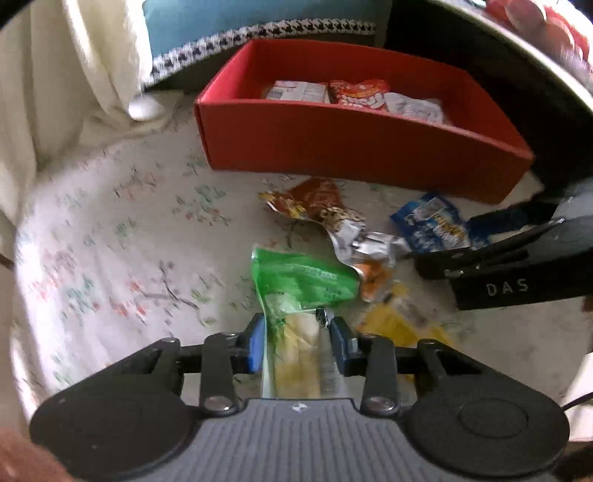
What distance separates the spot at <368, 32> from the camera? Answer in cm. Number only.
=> 32.5
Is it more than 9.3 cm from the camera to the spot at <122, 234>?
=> Yes.
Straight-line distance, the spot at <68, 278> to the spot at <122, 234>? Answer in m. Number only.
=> 0.062
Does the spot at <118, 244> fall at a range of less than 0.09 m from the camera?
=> No.
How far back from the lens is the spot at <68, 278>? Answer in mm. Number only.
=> 166
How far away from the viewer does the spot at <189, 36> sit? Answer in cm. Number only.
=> 20.7
